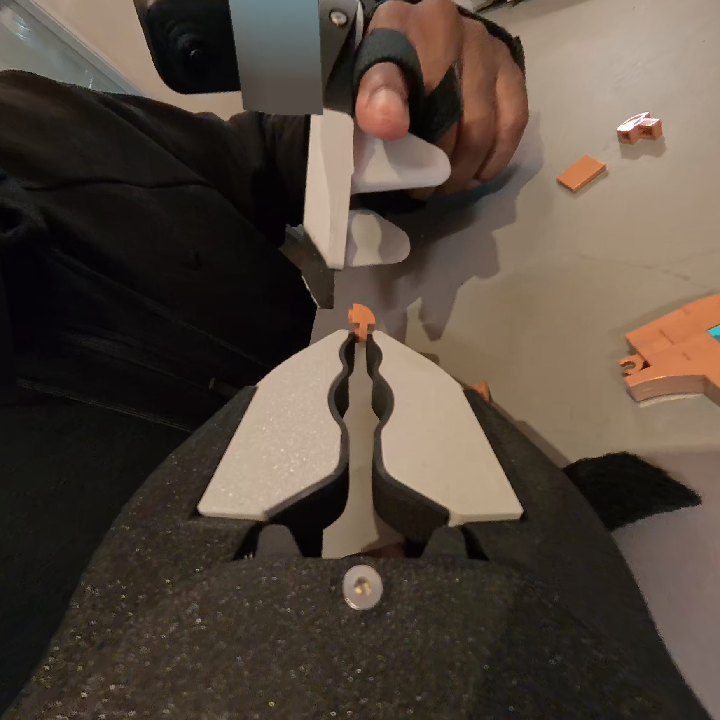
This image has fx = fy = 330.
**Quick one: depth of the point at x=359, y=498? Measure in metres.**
0.182 m

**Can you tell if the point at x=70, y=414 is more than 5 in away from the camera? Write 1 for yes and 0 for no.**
1

